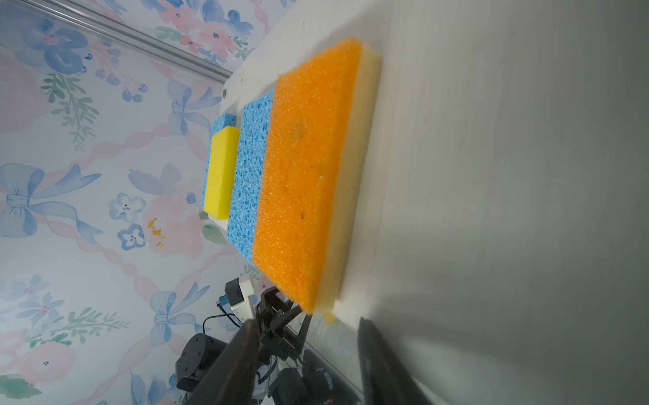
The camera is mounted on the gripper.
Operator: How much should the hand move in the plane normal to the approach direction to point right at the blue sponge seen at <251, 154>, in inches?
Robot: 1.7 in left / 1.4 in up
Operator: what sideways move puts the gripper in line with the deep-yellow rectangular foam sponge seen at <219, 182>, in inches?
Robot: 3.3 in left
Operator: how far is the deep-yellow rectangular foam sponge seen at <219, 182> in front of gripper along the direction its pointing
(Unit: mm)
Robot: ~149 mm
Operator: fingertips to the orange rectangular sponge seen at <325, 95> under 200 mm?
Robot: yes
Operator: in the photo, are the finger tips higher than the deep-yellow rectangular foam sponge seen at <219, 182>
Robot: no
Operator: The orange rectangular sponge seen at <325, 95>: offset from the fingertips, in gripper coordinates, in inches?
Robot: 0.4 in right / 3.2 in up / 2.0 in forward
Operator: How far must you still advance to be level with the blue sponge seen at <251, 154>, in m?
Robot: ~0.124 m
